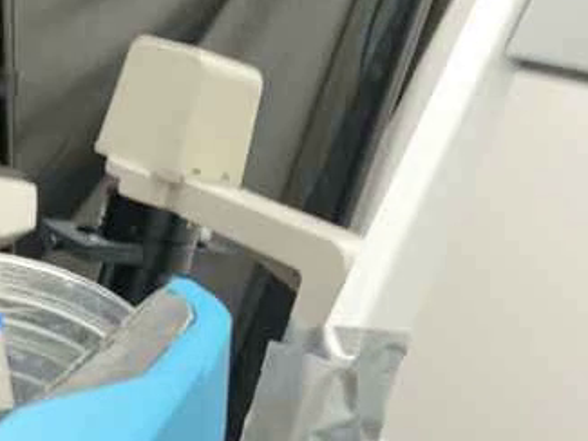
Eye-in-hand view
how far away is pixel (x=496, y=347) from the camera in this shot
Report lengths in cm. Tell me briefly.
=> I'd say 106.4cm.
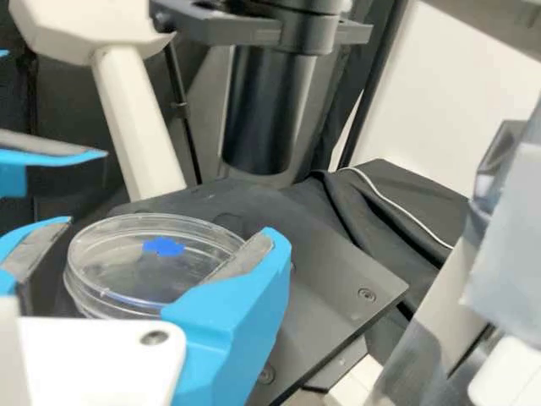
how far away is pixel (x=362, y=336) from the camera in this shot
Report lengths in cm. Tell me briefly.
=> I'd say 24.2cm.
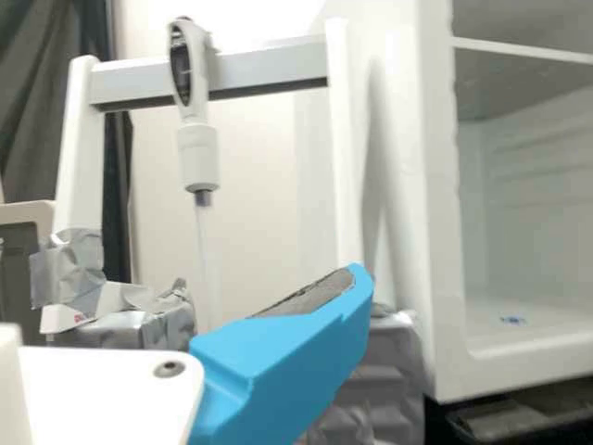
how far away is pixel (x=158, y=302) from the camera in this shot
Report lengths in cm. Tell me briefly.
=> I'd say 42.8cm.
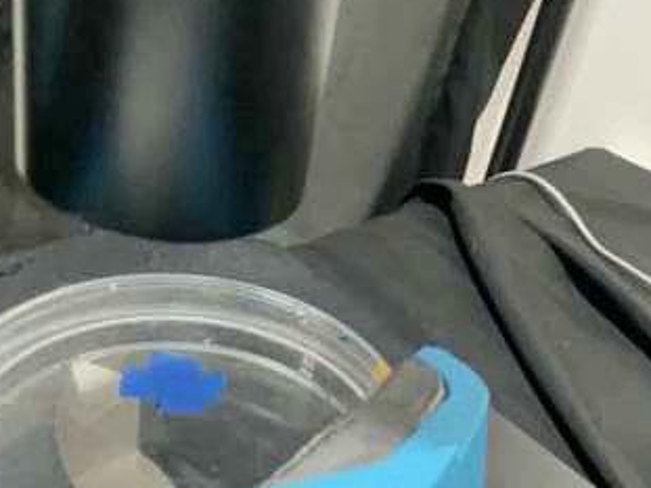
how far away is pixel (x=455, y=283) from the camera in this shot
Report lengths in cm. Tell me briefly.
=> I'd say 65.6cm.
